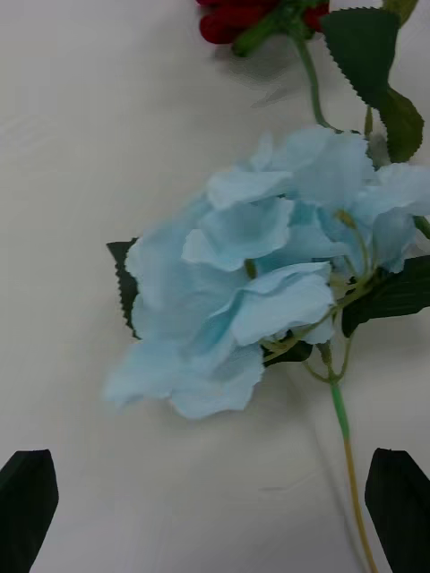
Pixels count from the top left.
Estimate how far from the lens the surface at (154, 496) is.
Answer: 17.9 centimeters.
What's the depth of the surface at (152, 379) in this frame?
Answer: 13.4 centimeters.
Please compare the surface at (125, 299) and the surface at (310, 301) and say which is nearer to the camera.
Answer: The surface at (310, 301).
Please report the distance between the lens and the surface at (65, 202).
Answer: 19.7 centimeters.
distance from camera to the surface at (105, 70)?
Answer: 21.0 centimeters.
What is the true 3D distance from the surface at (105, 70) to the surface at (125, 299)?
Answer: 14.0 centimeters.
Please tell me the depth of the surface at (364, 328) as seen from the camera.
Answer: 19.9 centimeters.
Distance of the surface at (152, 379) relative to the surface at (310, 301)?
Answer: 6.5 centimeters.
